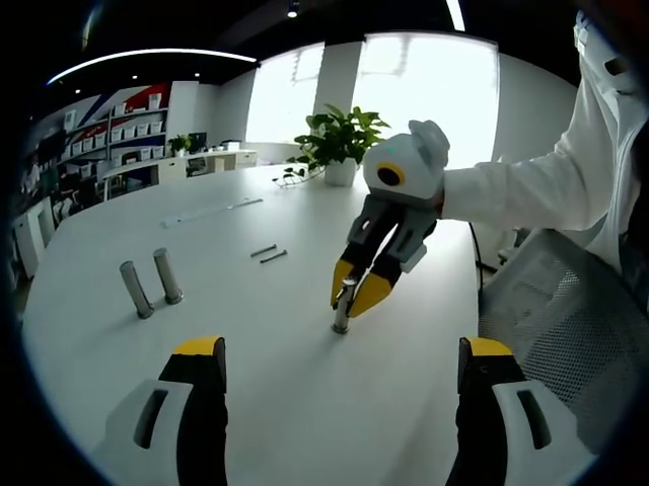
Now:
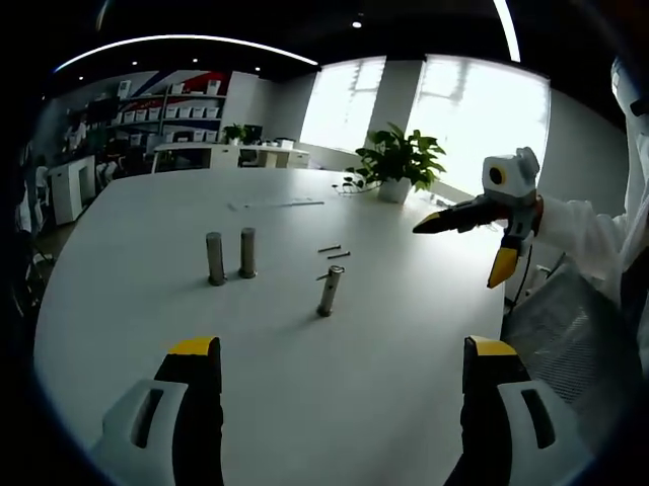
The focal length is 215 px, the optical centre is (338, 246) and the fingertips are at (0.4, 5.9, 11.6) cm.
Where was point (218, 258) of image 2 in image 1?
[138, 288]
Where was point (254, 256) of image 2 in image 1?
[172, 278]
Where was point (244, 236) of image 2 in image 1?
[157, 259]
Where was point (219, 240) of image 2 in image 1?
[132, 269]
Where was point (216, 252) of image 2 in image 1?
[133, 283]
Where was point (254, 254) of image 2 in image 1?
[172, 276]
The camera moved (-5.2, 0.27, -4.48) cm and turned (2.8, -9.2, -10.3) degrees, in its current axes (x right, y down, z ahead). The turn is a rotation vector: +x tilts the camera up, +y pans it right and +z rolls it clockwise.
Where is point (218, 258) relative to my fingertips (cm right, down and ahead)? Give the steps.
Same point in image 1: (138, 288)
Lens distortion: too large to triangulate
Estimated depth ~ 22.7 cm
Right of the camera ~ -14.2 cm
Down from the camera ~ 1.4 cm
From the fingertips = (right, down, depth) - fingertips = (-14.2, 1.4, 22.7) - (0.4, 5.9, 11.6) = (-14.6, -4.5, 11.1) cm
Would the fingertips close on that exact spot? no
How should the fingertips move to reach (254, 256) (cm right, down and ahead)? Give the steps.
Same point in image 1: (172, 278)
Lens distortion: too large to triangulate
Estimated depth ~ 26.4 cm
Right of the camera ~ -11.0 cm
Down from the camera ~ 1.3 cm
From the fingertips = (right, down, depth) - fingertips = (-11.0, 1.3, 26.4) - (0.4, 5.9, 11.6) = (-11.4, -4.6, 14.8) cm
Would the fingertips close on that exact spot? no
